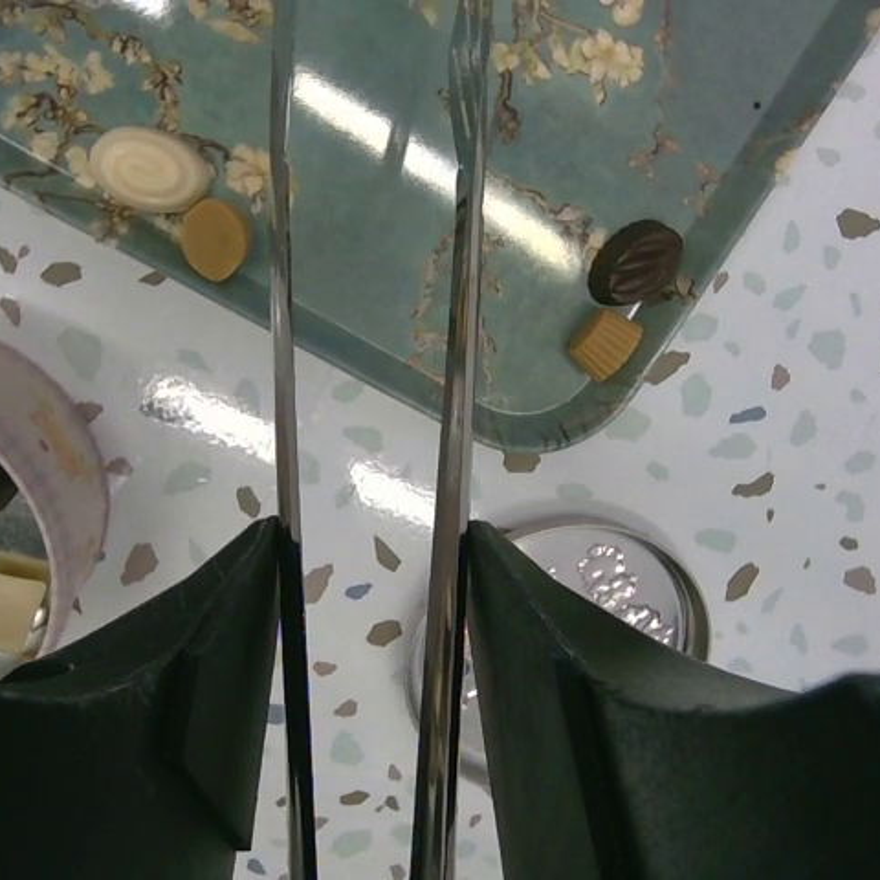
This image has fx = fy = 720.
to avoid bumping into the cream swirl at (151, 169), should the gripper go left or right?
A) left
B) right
B

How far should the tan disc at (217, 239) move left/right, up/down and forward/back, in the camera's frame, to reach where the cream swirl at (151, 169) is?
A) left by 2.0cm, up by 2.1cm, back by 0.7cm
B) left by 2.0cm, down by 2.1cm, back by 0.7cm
A

